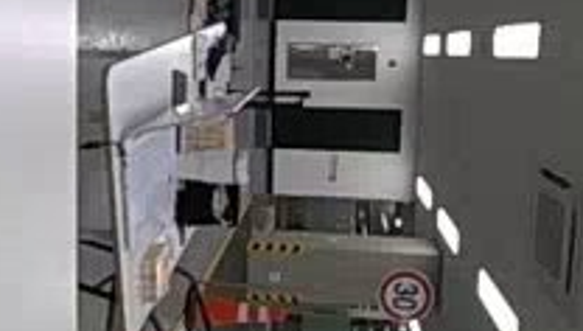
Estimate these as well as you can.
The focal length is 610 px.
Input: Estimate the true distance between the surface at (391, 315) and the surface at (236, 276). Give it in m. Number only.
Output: 3.71
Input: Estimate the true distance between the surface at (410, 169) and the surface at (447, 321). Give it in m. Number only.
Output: 3.57
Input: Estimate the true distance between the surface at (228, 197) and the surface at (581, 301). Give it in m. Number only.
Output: 3.09
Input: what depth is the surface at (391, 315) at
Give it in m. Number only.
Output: 5.23
